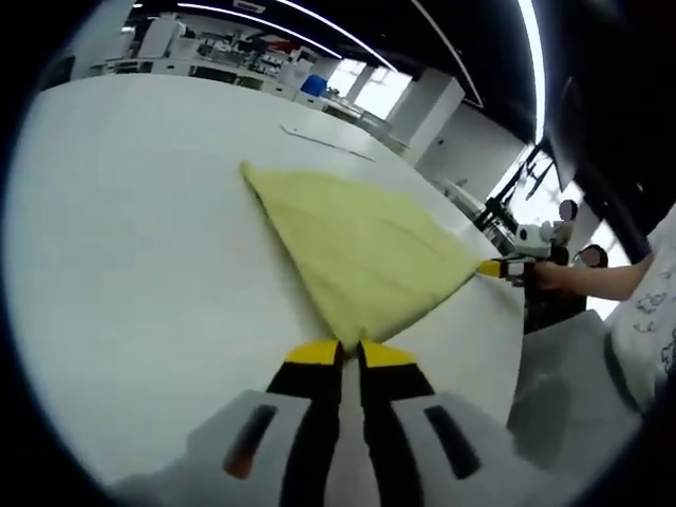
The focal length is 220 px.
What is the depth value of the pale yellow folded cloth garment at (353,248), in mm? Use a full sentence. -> Measured from the camera, the pale yellow folded cloth garment at (353,248) is 204 mm away.
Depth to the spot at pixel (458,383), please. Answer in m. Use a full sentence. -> In camera coordinates, the spot at pixel (458,383) has a depth of 0.15 m.
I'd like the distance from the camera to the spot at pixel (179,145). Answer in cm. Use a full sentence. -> In camera coordinates, the spot at pixel (179,145) has a depth of 19 cm.
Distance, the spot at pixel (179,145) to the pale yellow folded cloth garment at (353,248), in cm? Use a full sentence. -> A straight line from the spot at pixel (179,145) to the pale yellow folded cloth garment at (353,248) would be 24 cm long.
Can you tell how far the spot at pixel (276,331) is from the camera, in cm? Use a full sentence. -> In camera coordinates, the spot at pixel (276,331) has a depth of 12 cm.
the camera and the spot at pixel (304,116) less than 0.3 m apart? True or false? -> false
